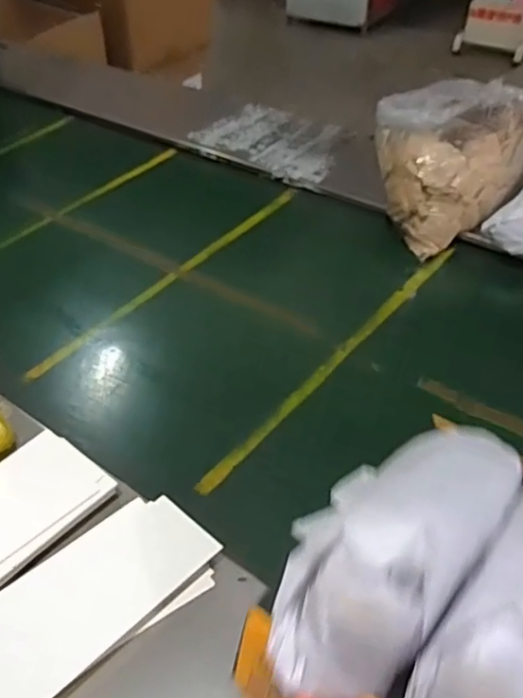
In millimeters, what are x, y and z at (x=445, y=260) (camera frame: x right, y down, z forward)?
(327, -149, 1186)

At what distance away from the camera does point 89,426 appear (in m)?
0.981

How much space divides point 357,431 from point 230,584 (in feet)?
1.116

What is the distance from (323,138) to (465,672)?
1355 millimetres

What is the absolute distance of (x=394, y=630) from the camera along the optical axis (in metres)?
0.398

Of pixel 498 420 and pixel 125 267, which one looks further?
pixel 125 267

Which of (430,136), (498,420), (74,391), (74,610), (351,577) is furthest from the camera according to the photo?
(430,136)

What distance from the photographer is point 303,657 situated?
427mm

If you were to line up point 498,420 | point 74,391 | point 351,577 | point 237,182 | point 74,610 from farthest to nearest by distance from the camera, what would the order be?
point 237,182
point 74,391
point 498,420
point 74,610
point 351,577

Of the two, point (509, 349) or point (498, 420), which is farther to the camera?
point (509, 349)

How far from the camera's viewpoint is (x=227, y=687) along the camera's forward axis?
57.1cm

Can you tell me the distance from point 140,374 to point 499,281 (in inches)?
26.92

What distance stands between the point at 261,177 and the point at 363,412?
71.0cm

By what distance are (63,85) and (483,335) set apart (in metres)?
2.009

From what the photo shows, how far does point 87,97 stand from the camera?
2615 mm

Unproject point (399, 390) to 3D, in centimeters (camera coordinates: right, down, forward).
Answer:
(19.5, 6.4, 91.3)

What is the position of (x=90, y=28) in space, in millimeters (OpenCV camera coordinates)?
(-653, -1183, 2482)

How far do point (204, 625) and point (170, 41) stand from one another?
2.564 meters

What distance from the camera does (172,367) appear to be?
1.018m

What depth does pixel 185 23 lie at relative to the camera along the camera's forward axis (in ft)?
8.787

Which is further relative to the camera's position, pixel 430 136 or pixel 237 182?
pixel 237 182

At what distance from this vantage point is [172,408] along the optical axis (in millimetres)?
997

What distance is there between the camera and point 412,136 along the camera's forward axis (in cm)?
115.9
